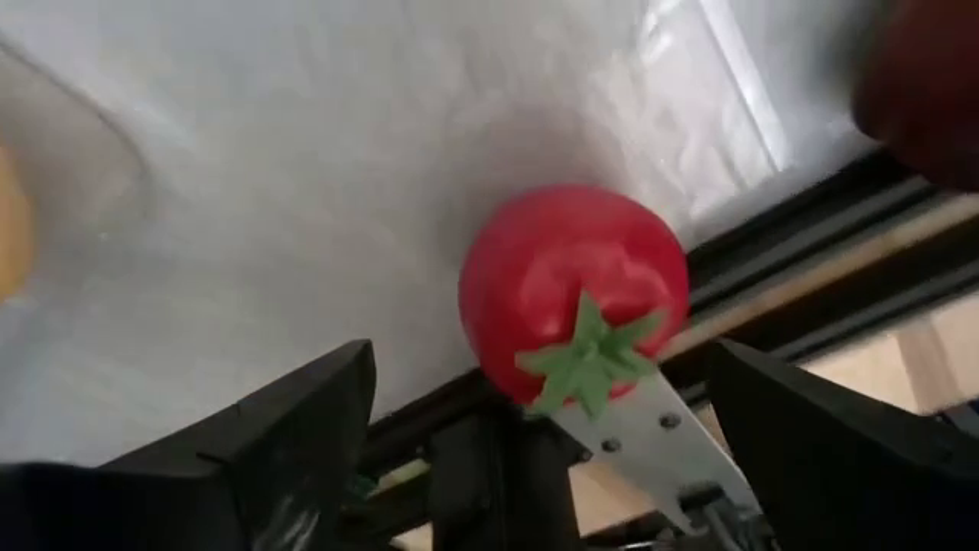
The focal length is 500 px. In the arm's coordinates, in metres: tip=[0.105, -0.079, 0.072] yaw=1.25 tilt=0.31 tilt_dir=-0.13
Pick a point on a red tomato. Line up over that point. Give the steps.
Red tomato: pixel (571, 291)
Going straight down, the gripper lands at: (529, 279)
Gap right in the picture: about 0.011 m
Gap up in the picture: about -0.003 m
Picture right, in the arm's axes = (cos(yaw), sin(yaw)) = (cos(1.25), sin(1.25)) = (0.315, 0.949)
Picture up, in the arm's axes = (-sin(yaw), cos(yaw)) = (-0.949, 0.315)
Move = gap right * picture right + gap up * picture up = 0.011 * (0.315, 0.949) + (-0.003) * (-0.949, 0.315) = (0.006, 0.009) m
Target = tip + move = (0.105, -0.079) + (0.006, 0.009) = (0.111, -0.070) m
Length of the move = sqrt(0.006^2 + 0.009^2) = 0.011 m
Lined up to begin with (within 0.02 m)? 0.011 < 0.02, so yes
